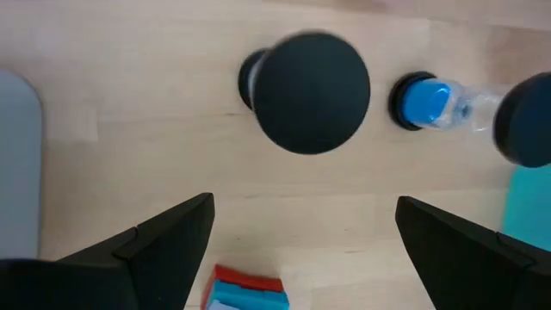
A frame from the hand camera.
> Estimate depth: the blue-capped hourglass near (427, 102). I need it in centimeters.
19.7
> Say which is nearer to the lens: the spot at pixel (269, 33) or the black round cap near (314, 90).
black round cap near (314, 90)
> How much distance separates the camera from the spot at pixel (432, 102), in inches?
7.6
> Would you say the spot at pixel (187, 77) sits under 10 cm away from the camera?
nope
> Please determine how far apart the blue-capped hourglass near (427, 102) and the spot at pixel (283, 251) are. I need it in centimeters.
16.4
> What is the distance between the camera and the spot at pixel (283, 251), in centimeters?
24.2
